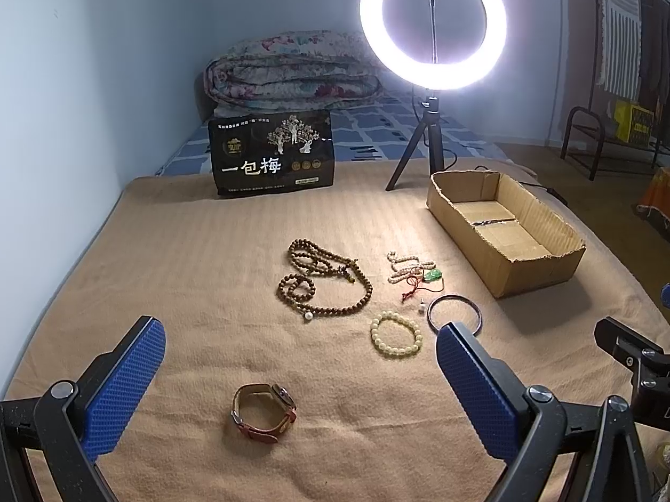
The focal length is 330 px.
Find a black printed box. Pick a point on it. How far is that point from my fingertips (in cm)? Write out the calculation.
Where the fingertips would meet: pixel (296, 313), depth: about 13.1 cm
Black printed box: pixel (270, 152), depth: about 60.1 cm
Ahead = object depth - fingertip depth = 60.1 - 13.1 = 47.0 cm
Right of the fingertips: about -5.0 cm
Down from the fingertips: about -17.6 cm
Total distance = sqrt(ahead^2 + right^2 + down^2) = sqrt(47.0^2 + (-5.0)^2 + (-17.6)^2) = 50.4 cm
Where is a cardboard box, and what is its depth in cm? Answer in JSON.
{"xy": [519, 246], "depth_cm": 42.8}
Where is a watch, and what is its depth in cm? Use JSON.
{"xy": [258, 434], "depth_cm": 24.0}
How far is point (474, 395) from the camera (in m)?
0.076
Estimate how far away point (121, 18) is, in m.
0.582
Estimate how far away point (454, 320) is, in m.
0.341
